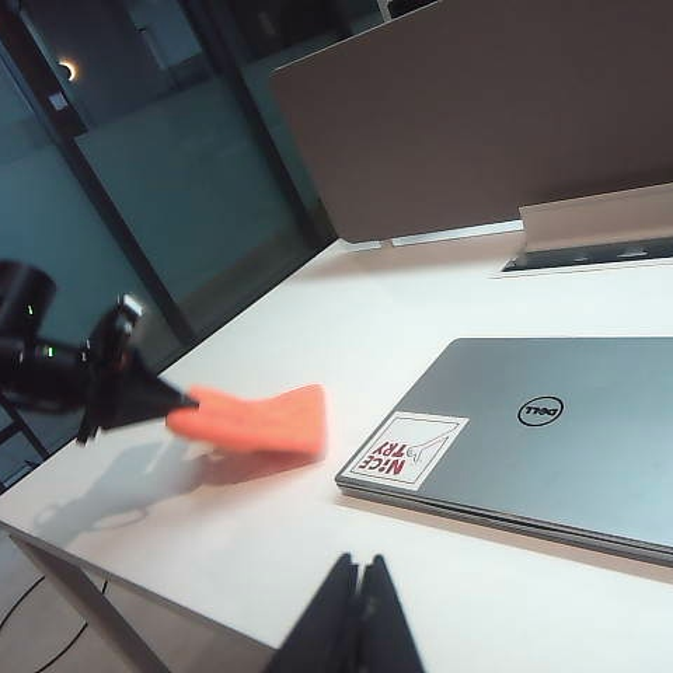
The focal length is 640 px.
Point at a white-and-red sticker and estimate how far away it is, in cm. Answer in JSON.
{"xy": [410, 442], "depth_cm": 58.2}
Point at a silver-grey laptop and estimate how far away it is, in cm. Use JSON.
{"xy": [606, 445], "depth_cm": 48.4}
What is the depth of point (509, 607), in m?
0.415
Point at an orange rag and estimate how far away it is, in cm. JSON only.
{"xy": [285, 421], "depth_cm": 65.8}
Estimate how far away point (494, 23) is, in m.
0.817
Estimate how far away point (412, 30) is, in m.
0.877
